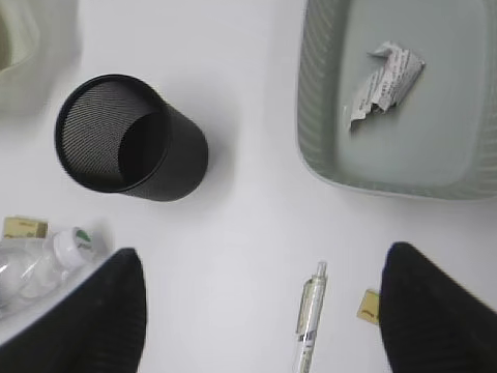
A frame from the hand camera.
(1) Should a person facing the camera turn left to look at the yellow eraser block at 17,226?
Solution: No.
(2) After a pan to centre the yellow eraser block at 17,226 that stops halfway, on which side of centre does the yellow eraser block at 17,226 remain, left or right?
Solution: Left.
